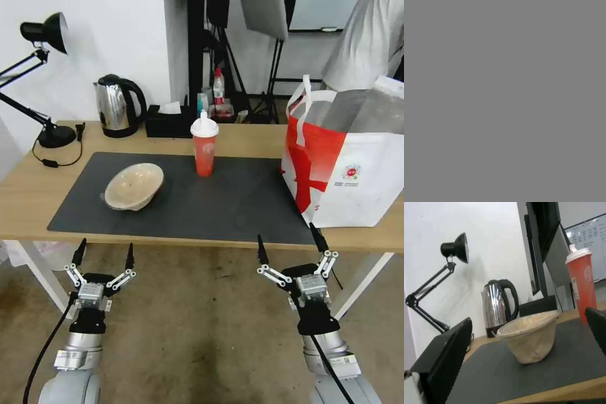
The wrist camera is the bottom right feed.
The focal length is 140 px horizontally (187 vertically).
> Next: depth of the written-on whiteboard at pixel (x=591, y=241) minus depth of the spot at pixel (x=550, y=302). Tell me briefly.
167.3cm, approximately.
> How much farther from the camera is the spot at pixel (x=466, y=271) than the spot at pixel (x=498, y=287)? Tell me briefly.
About 15.5cm further away.
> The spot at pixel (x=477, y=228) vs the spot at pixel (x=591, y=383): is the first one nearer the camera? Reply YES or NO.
NO
